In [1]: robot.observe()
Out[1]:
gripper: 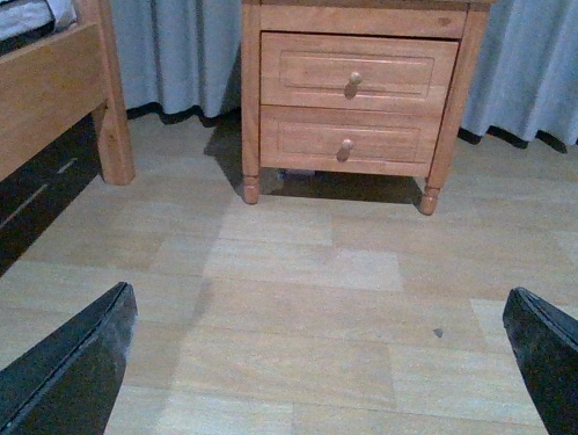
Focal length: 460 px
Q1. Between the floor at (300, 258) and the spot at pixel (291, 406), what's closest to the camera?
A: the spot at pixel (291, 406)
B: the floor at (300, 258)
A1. A

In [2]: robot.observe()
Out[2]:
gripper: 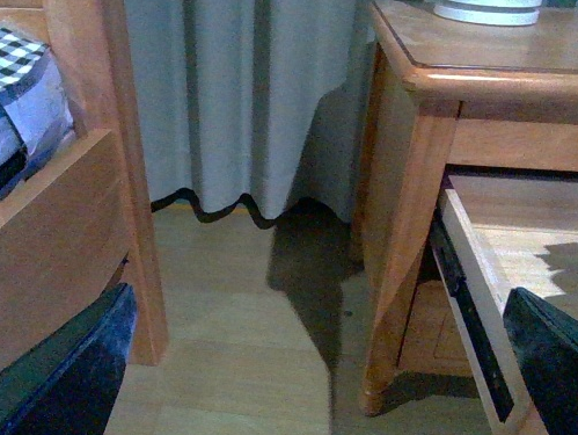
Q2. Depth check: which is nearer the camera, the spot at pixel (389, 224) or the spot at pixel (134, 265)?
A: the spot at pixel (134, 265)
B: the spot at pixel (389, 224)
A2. B

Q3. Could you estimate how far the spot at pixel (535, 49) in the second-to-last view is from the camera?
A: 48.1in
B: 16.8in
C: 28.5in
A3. A

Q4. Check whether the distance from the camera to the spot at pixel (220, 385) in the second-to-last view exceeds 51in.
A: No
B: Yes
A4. A

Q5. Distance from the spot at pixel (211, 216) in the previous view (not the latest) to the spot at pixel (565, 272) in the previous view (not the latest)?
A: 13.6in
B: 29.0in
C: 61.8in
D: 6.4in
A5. B

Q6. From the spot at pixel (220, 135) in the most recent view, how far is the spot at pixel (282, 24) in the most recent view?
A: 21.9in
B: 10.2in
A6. B

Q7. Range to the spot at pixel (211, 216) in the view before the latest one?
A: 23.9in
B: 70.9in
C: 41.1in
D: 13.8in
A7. C

